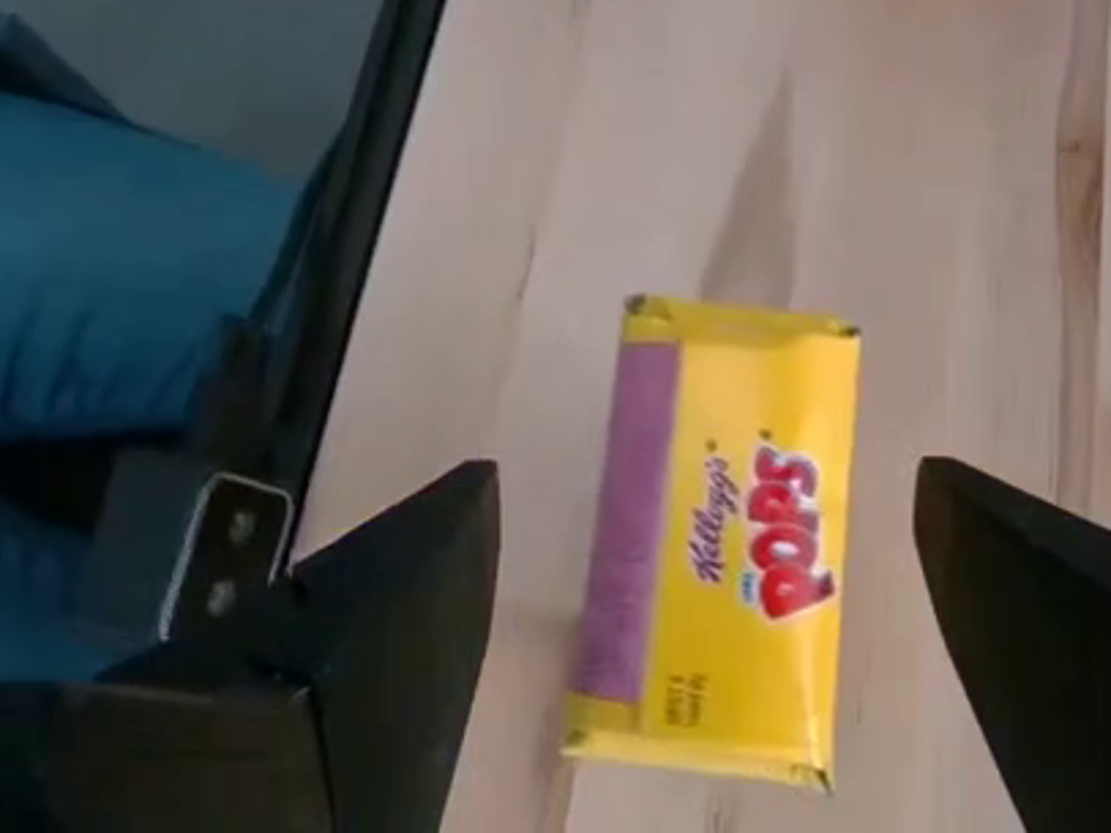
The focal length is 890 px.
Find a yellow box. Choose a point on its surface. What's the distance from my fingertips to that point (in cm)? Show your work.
Where the fingertips would meet: pixel (720, 492), depth: about 10.9 cm
Yellow box: pixel (711, 624), depth: about 13.0 cm
Ahead = object depth - fingertip depth = 13.0 - 10.9 = 2.1 cm
Right of the fingertips: about 0.1 cm
Down from the fingertips: about 2.3 cm
Distance = sqrt(ahead^2 + right^2 + down^2) = sqrt(2.1^2 + 0.1^2 + 2.3^2) = 3.1 cm
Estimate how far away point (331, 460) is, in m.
0.27
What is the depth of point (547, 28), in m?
0.31
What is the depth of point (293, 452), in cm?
26.9
